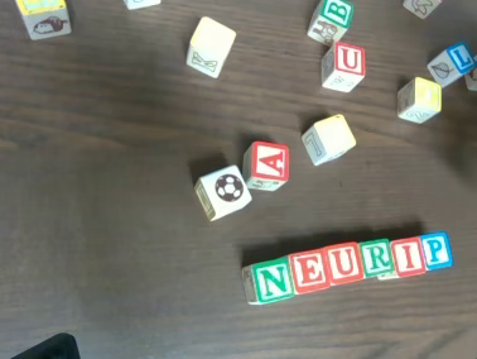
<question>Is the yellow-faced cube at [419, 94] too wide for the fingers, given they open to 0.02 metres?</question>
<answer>yep</answer>
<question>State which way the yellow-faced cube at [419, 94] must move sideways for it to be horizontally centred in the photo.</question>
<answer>left</answer>
